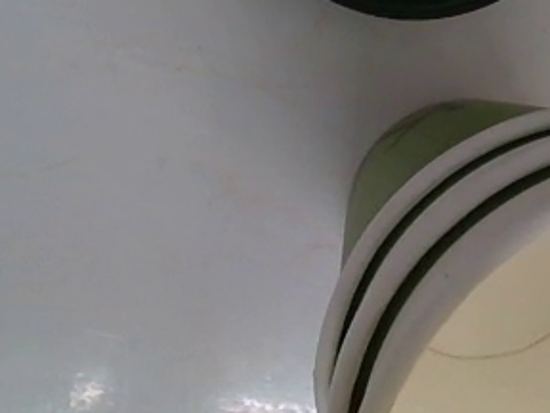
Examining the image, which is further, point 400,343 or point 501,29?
point 501,29

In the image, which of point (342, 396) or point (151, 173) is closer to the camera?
point (342, 396)

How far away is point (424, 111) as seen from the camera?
0.21 meters

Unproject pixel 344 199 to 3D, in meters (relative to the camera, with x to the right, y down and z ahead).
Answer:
(0.021, -0.002, 0.222)

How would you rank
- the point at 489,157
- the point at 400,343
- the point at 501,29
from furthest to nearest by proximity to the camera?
1. the point at 501,29
2. the point at 489,157
3. the point at 400,343

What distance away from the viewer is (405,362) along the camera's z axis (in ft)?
0.26

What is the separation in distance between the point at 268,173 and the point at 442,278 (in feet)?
0.47

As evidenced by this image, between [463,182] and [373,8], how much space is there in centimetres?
8.8

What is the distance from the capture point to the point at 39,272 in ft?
0.76

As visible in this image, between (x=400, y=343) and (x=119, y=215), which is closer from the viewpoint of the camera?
(x=400, y=343)

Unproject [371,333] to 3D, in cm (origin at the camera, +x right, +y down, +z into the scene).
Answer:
(1.2, 1.5, 8.9)

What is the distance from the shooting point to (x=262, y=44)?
21.1cm

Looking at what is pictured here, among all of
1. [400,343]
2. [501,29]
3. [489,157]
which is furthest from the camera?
[501,29]

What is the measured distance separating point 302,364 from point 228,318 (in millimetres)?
27

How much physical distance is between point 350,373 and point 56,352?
168 mm

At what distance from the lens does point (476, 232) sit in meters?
0.08

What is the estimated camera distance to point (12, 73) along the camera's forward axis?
215 mm

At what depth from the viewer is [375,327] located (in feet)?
0.29

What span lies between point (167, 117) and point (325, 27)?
5.2 centimetres

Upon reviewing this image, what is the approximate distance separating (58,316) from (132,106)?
0.225ft

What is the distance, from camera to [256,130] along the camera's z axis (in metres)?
0.22

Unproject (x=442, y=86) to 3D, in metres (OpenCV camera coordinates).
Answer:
(0.048, -0.034, 0.212)

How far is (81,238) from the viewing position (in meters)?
0.23
